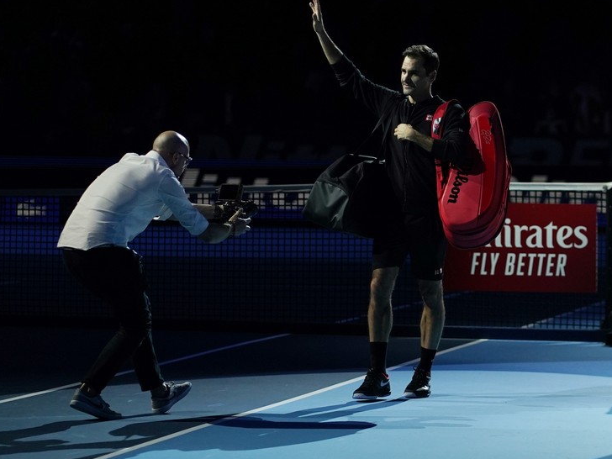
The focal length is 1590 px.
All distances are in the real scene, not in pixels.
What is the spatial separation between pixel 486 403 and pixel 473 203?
1.22 m

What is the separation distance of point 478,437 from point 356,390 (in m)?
1.71

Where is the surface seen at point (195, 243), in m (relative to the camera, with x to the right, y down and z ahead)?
(-1.59, 0.20, 23.22)

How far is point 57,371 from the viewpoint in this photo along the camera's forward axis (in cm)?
1125

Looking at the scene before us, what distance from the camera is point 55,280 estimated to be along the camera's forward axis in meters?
18.4

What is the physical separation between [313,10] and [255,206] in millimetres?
1299

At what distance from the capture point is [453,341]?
500 inches

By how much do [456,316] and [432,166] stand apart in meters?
5.06

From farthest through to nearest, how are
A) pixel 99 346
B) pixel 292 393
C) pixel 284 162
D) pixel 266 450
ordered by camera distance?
1. pixel 284 162
2. pixel 99 346
3. pixel 292 393
4. pixel 266 450

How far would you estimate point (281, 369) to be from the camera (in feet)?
36.8

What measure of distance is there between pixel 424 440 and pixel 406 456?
44cm

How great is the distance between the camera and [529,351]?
1204cm

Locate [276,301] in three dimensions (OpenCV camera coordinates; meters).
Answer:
(-0.29, 0.72, 15.98)

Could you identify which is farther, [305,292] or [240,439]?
[305,292]

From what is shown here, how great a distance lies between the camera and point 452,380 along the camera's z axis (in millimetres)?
10619

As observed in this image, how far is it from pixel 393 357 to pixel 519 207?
70.6 inches

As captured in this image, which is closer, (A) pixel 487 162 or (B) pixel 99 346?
(A) pixel 487 162

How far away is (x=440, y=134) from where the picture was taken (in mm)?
9347

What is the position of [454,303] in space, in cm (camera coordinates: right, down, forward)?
(145, 73, 1547)

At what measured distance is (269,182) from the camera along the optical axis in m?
26.2

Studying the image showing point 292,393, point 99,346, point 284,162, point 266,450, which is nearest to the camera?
point 266,450

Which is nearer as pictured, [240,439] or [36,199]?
[240,439]

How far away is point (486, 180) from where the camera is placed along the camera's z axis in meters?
9.49
